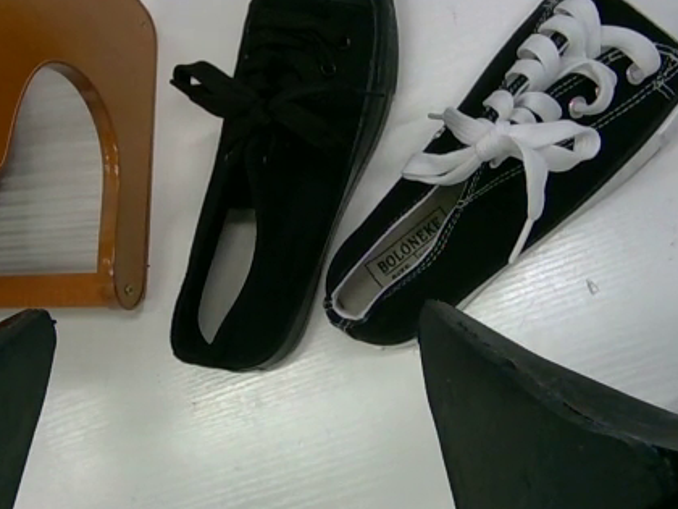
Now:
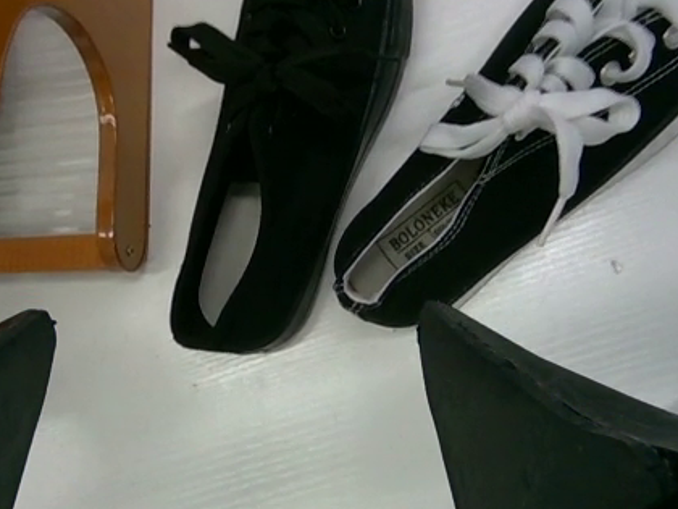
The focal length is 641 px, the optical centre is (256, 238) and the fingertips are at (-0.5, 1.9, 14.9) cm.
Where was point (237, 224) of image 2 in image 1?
[234, 248]
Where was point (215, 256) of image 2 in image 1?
[214, 277]
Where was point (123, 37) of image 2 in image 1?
[128, 89]
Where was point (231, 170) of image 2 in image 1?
[229, 197]
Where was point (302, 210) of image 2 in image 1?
[295, 234]
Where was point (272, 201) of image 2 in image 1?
[266, 225]
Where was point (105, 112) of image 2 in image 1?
[109, 160]
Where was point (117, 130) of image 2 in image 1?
[119, 177]
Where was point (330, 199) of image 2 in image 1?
[321, 224]
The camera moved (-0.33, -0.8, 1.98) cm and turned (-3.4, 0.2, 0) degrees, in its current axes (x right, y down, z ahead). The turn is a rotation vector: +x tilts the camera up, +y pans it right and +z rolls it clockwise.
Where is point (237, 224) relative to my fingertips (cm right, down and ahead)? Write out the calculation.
Match in image 1: (234, 248)
Lens distortion: small
Without the rotation = (234, 248) rotated by (3.4, -0.2, 0) degrees = (232, 210)
Shift in y = 210 - 224 = -14 px
Pixels from centre = 210 - 238 = -28 px
Depth = (focal length · move down - pixels from centre · move ahead) / shift = (641 · (-0.8) - (-28) · 1.98) / (-14) = (-512.8 - (-55.44)) / (-14) = -457.36 / (-14) = 32.7 cm
Right of the camera = (x - centre x) · depth / focal length = (237 - 256) · 32.7 / 641 = -1.0 cm
Down from the camera = (y - centre y) · depth / focal length = (224 - 238) · 32.7 / 641 = -0.7 cm
From the fingertips = (right, down, depth) - fingertips = (-1.0, -0.7, 32.7) - (-0.5, 1.9, 14.9) = (-0.5, -2.6, 17.8) cm
Between the fingers? no
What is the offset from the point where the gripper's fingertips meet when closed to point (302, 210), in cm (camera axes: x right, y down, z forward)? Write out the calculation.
Match in image 1: (295, 234)
Lens distortion: small, but the shift is too small to rely on once the turn is undone
Depth by eye ≈ 30.4 cm
Right of the camera = (x - centre x) · depth / focal length = (302 - 256) · 30.4 / 641 = 2.2 cm
Down from the camera = (y - centre y) · depth / focal length = (210 - 238) · 30.4 / 641 = -1.3 cm
From the fingertips = (right, down, depth) - fingertips = (2.2, -1.3, 30.4) - (-0.5, 1.9, 14.9) = (2.7, -3.2, 15.5) cm
Between the fingers? no
